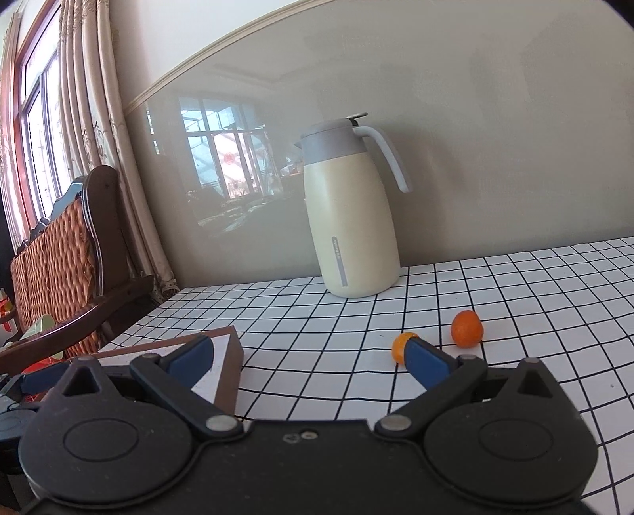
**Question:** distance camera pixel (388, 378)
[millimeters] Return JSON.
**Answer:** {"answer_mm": 272}

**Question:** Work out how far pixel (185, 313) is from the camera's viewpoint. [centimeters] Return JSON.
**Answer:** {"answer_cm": 57.0}

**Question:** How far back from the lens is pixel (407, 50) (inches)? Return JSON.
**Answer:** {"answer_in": 15.3}

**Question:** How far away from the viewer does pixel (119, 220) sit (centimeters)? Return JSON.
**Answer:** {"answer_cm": 67.6}

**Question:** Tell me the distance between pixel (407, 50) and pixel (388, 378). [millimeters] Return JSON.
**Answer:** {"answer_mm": 511}

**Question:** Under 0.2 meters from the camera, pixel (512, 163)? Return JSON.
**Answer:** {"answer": false}

